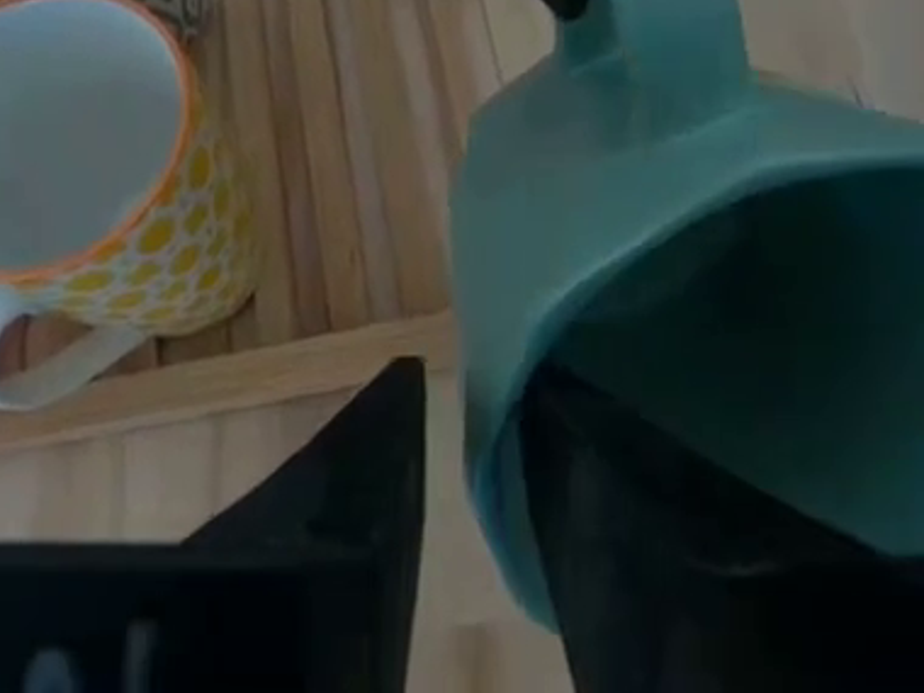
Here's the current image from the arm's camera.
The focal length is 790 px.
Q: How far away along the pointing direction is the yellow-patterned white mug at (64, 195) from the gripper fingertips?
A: 115 mm.
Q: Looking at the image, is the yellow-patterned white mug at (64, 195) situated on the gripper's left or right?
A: Left.
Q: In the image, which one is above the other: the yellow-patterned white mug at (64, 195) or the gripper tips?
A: The yellow-patterned white mug at (64, 195).
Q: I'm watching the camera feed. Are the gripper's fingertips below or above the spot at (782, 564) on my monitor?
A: Above.
